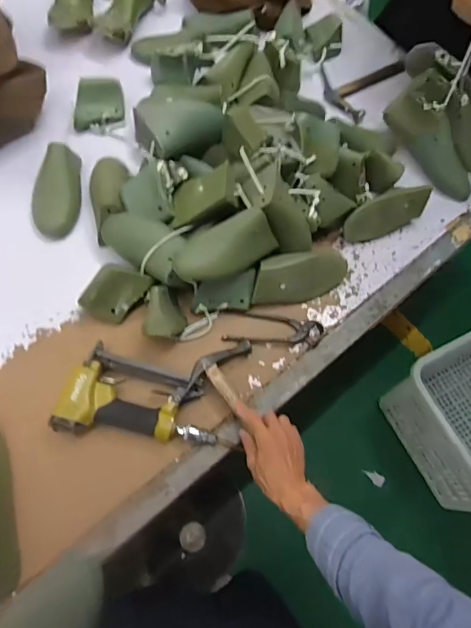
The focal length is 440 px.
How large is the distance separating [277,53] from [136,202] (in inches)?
17.86

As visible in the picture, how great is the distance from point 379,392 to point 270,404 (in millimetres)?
842

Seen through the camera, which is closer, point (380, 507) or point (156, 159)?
point (156, 159)

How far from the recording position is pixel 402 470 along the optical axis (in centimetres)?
135.6

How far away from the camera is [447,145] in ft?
2.880

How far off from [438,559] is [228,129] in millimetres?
1302

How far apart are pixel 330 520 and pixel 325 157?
60.2 cm

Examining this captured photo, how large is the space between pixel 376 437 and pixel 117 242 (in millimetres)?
1025

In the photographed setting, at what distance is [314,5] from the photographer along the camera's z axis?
1.096 m

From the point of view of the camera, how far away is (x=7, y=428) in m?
0.629

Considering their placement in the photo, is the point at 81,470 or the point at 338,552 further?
the point at 81,470

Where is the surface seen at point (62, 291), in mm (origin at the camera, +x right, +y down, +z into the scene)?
(-285, -37, 732)

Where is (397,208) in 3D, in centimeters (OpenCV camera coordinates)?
(30.4, -19.8, 83.1)

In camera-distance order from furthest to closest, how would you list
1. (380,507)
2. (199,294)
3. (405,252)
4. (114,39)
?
(380,507) > (114,39) > (405,252) > (199,294)

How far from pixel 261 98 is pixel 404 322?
101.7 cm

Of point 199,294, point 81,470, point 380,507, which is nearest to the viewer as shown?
point 81,470

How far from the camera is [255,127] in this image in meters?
0.765

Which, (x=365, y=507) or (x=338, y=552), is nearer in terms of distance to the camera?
(x=338, y=552)

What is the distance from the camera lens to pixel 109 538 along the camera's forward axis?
600 millimetres

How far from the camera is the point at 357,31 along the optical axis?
3.727ft

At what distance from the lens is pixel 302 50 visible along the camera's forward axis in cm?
101.5

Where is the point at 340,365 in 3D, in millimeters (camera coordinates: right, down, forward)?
(334, 164, 1413)

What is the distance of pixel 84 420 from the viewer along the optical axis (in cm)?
62.3
